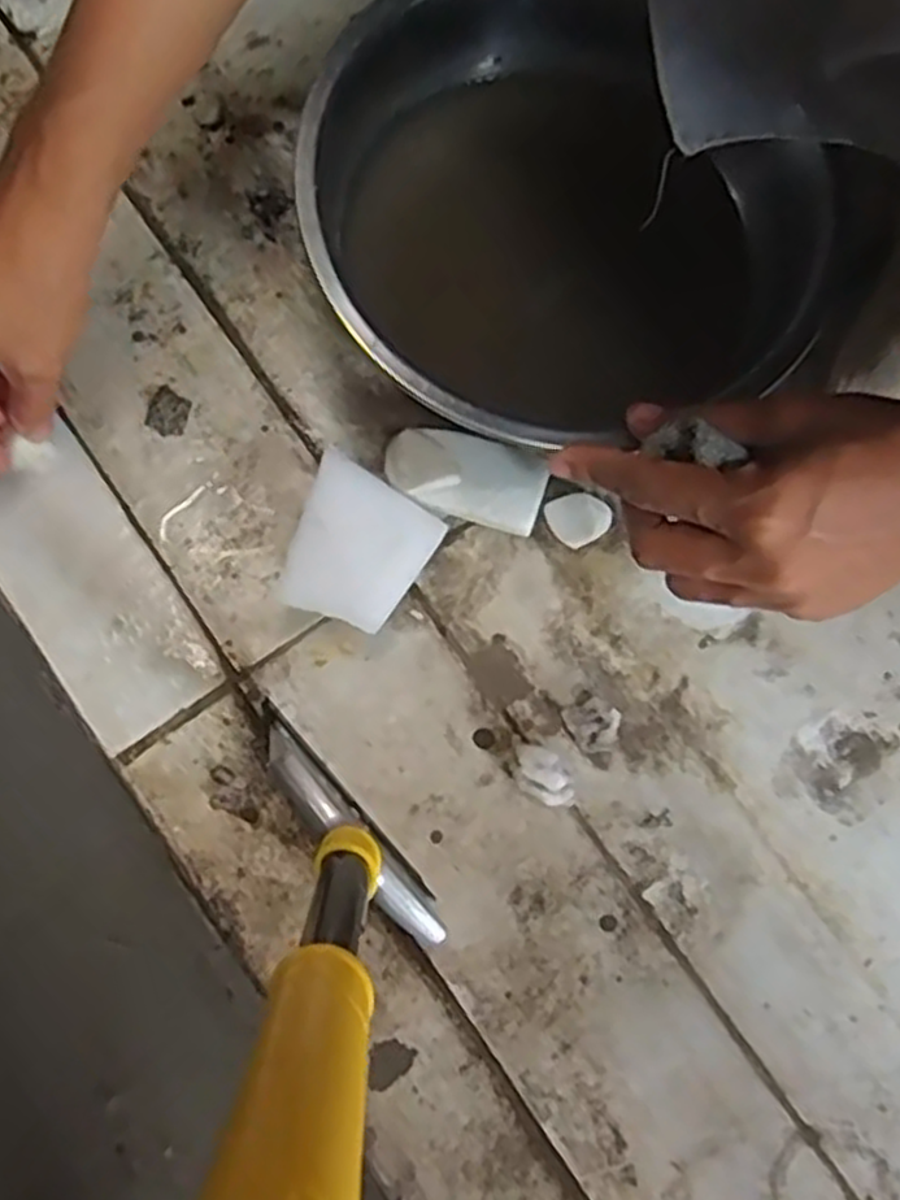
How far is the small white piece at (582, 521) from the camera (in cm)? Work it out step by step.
Endpoints: (543, 518), (614, 518)
True size ≈ 3.3 cm
Apparent size = 614 - 543 = 71 px
Focal length ≈ 930 px
Distance = focal length * true size / apparent size = 930 * 3.3 / 71 = 43.2 cm
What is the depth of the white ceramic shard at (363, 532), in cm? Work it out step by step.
Endpoints: (380, 478), (293, 608)
True size ≈ 7.2 cm
Apparent size = sqrt((380 - 293)^2 + (608 - 478)^2) = 156 px
Distance = focal length * true size / apparent size = 930 * 7.2 / 156 = 42.9 cm
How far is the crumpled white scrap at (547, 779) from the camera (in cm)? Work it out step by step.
Endpoints: (514, 755), (575, 795)
True size ≈ 3.2 cm
Apparent size = sqrt((575 - 514)^2 + (795 - 755)^2) = 73 px
Distance = focal length * true size / apparent size = 930 * 3.2 / 73 = 40.8 cm
